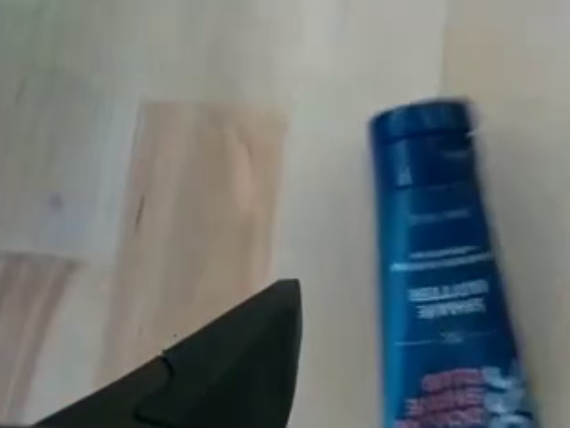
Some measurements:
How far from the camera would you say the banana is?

The camera can't see the banana from here.

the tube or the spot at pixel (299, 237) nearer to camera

From the camera's viewpoint, the closer of the tube and the spot at pixel (299, 237) is the tube.

